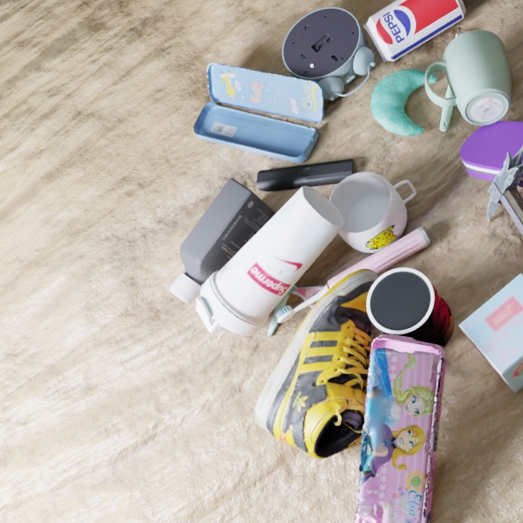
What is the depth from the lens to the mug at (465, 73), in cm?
104.8
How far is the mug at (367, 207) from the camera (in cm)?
105.5
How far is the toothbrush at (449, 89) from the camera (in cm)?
111.4
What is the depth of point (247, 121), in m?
1.177
